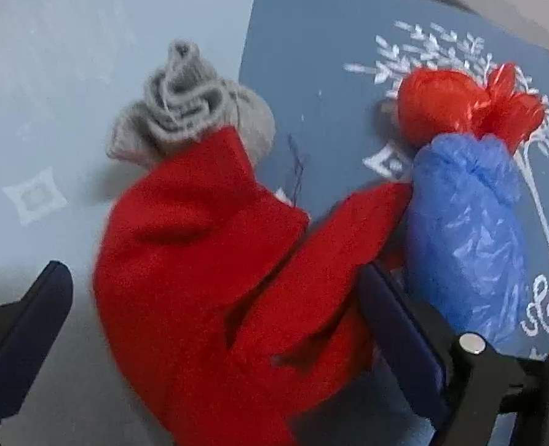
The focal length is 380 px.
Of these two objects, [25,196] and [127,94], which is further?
[127,94]

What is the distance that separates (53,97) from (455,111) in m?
0.205

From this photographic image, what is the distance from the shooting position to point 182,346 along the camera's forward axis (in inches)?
3.95

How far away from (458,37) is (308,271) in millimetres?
275

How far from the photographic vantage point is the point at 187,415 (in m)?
0.093

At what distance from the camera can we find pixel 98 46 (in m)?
0.203

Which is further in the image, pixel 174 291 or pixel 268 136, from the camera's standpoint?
pixel 268 136

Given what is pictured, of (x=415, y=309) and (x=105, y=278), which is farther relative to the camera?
(x=105, y=278)

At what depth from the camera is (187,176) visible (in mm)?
113

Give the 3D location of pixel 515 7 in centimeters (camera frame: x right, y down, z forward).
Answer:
(47.9, -37.2, 52.1)

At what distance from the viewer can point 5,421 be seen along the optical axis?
0.089 metres

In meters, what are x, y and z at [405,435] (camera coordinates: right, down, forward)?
(0.046, 0.072, 0.108)

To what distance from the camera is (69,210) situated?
13.8cm

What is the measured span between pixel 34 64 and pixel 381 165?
0.706 feet

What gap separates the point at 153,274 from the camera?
11.4 centimetres

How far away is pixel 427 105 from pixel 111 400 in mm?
170

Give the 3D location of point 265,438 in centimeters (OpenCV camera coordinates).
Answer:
(0.0, 5.9, 9.1)

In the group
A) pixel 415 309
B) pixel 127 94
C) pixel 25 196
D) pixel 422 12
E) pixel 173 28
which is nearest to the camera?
pixel 415 309

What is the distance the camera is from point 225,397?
95 millimetres

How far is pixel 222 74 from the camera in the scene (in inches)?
7.76

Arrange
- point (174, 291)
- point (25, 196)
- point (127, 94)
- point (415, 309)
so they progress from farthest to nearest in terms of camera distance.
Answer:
1. point (127, 94)
2. point (25, 196)
3. point (174, 291)
4. point (415, 309)

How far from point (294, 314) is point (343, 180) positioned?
0.075 metres

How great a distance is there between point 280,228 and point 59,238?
85 mm
